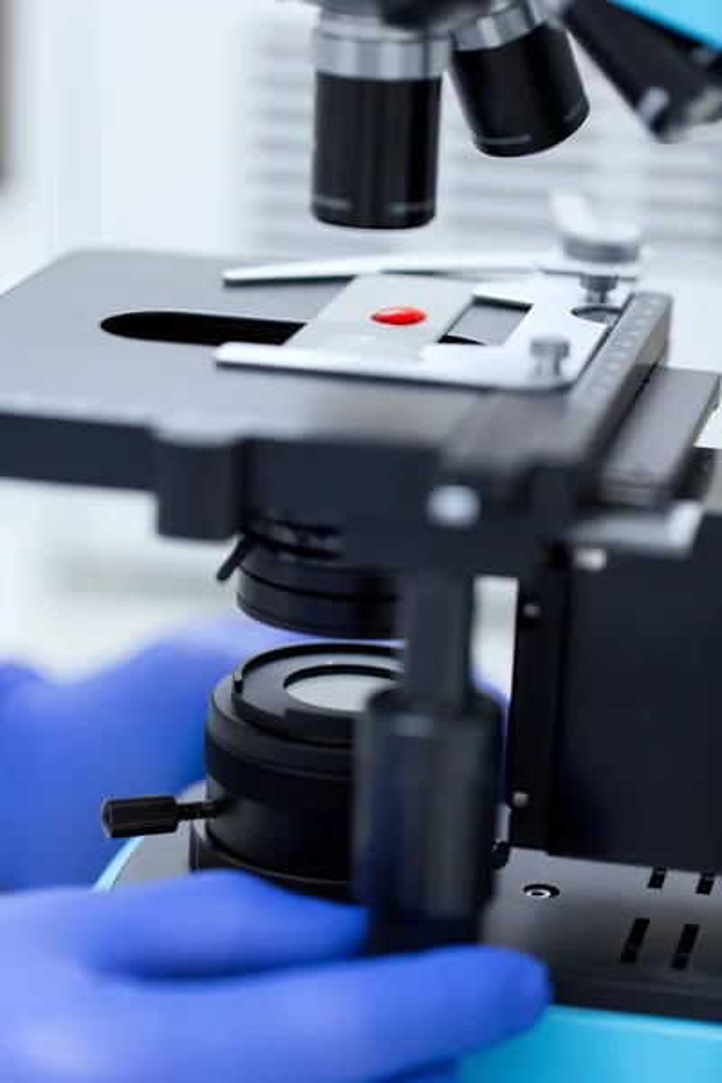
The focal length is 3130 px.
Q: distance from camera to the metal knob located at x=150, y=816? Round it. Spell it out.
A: seventy-three centimetres
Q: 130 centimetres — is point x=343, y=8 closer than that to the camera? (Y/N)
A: Y
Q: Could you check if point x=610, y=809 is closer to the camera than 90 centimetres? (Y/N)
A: Y
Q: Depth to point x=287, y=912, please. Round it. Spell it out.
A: sixty-seven centimetres
